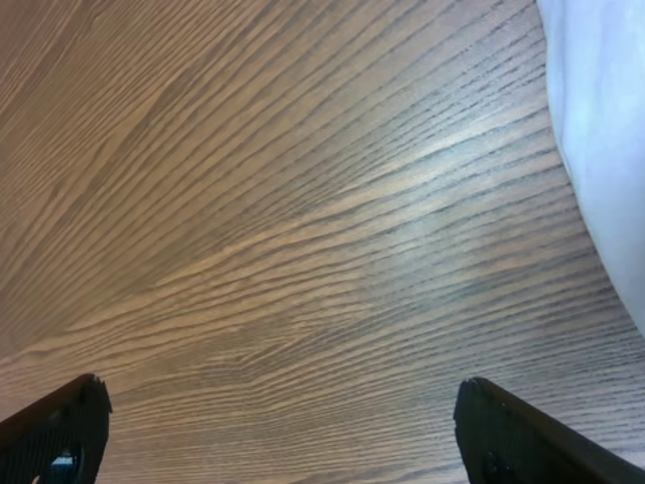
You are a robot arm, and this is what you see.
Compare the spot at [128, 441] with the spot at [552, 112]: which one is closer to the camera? The spot at [552, 112].
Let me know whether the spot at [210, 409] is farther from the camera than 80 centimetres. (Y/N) N.
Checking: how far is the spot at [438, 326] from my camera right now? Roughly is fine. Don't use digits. Twenty-four centimetres.
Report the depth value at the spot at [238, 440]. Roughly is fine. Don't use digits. Thirty-two centimetres.
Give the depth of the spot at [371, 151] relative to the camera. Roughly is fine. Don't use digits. Twenty-four centimetres.
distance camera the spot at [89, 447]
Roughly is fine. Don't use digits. Eight centimetres.
